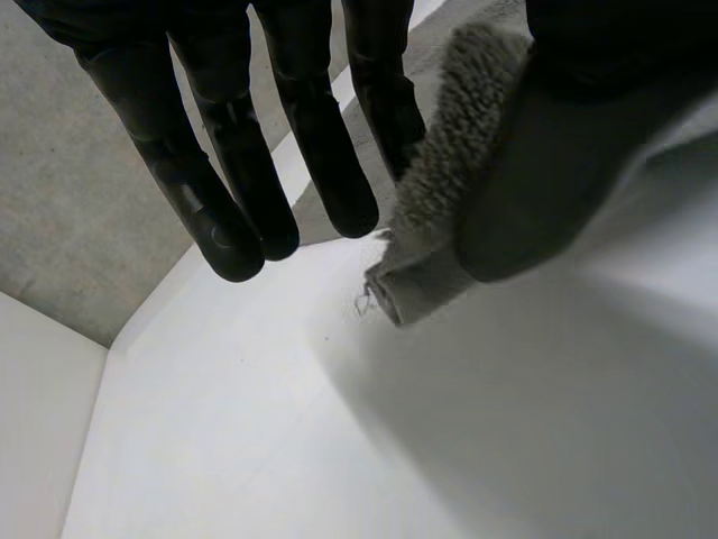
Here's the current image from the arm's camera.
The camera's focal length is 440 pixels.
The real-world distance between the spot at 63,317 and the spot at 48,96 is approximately 30.8 centimetres.
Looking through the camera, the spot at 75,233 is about 62.3 centimetres away.
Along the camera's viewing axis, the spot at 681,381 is 11.0 centimetres out.
